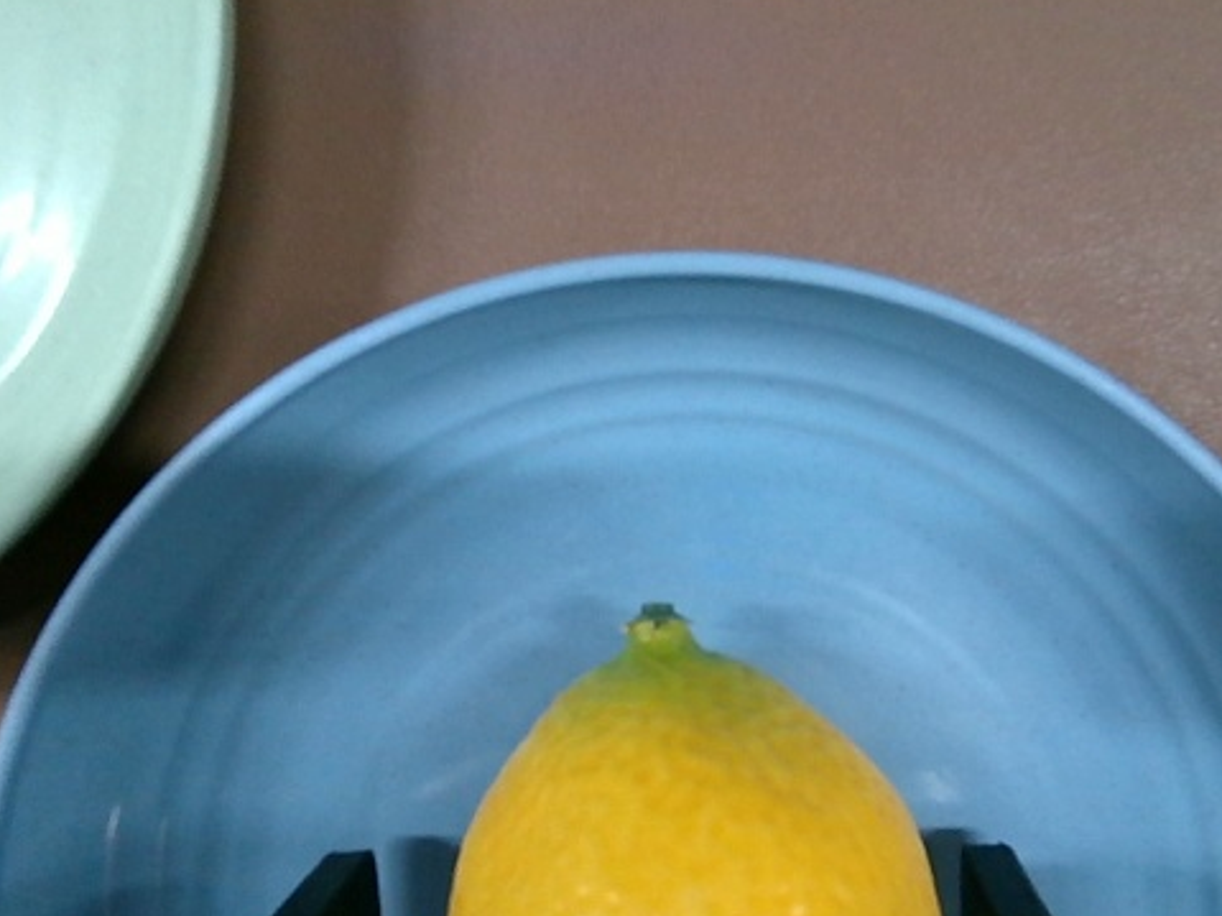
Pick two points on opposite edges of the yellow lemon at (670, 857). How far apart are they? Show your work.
Real span: about 5.2 cm
Edge pixels: (460, 857), (927, 857)
Apparent span = 927 - 460 = 467 px
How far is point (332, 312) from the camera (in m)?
0.150
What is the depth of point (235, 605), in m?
0.136
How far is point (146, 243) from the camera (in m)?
0.132
